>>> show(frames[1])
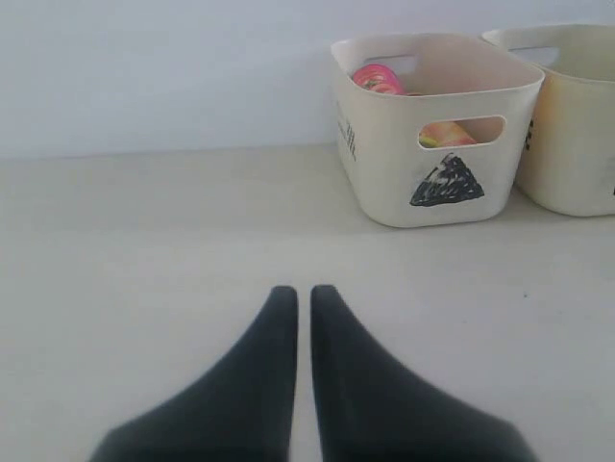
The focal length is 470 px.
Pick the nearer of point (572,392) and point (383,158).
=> point (572,392)
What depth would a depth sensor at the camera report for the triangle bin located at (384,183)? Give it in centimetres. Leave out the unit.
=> 44.5
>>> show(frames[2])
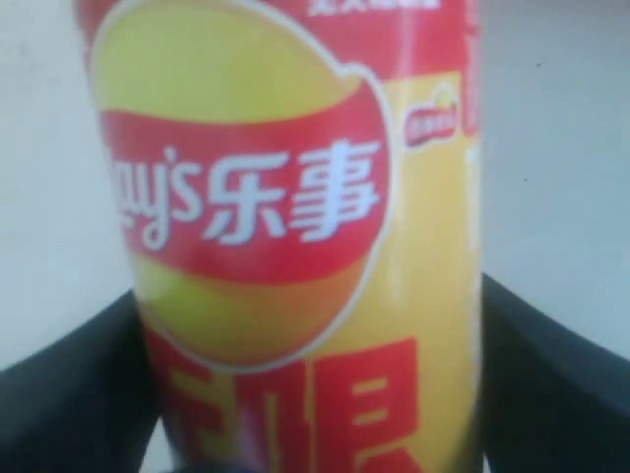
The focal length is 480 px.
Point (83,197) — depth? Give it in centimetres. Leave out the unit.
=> 19.0
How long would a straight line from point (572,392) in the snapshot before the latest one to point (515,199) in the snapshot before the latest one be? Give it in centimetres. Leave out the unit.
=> 25.4
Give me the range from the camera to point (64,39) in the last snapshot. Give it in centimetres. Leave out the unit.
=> 18.3
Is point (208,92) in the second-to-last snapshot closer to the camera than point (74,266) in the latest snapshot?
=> no
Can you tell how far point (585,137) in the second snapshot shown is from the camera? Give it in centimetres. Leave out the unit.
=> 21.1
